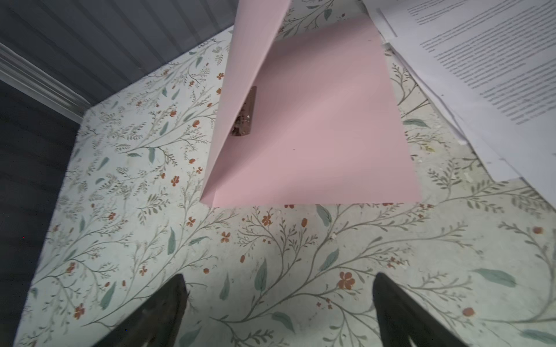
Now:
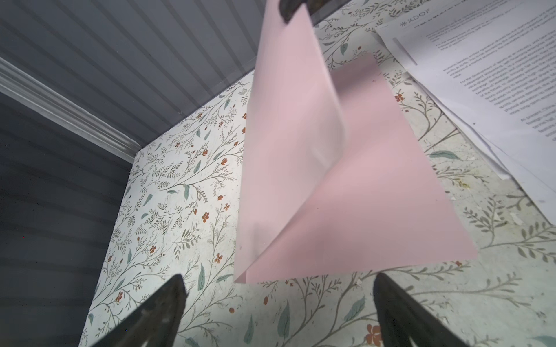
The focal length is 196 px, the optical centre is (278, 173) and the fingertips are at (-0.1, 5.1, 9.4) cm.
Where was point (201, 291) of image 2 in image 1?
[172, 255]
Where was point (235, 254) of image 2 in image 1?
[209, 217]
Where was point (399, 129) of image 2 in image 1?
[381, 94]
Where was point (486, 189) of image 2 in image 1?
[447, 153]
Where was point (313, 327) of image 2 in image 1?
[289, 279]
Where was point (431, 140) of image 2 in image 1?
[405, 109]
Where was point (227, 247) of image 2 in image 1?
[200, 211]
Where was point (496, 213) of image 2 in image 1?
[453, 173]
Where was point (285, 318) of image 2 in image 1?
[262, 273]
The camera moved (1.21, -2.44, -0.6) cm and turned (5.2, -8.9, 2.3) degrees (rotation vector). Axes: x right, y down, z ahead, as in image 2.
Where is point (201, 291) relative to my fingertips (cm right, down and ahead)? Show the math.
In image 1: (172, 255)
Lens distortion: small, but non-square pixels can throw off triangulation
Depth ≈ 27.5 cm
Right of the camera ≈ -10.8 cm
Down from the camera ≈ 15.6 cm
From the fingertips = (right, down, depth) − fingertips = (-10.8, 15.6, 27.5) − (-0.1, 5.1, 9.4) = (-10.7, 10.5, 18.1) cm
Would closing now pinch that exact spot? no
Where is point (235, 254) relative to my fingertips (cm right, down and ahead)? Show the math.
In image 1: (209, 217)
Lens distortion: small, but non-square pixels can throw off triangulation
Depth ≈ 26.2 cm
Right of the camera ≈ -5.7 cm
Down from the camera ≈ 10.2 cm
From the fingertips = (right, down, depth) − fingertips = (-5.7, 10.2, 26.2) − (-0.1, 5.1, 9.4) = (-5.6, 5.1, 16.8) cm
Would closing now pinch that exact spot? no
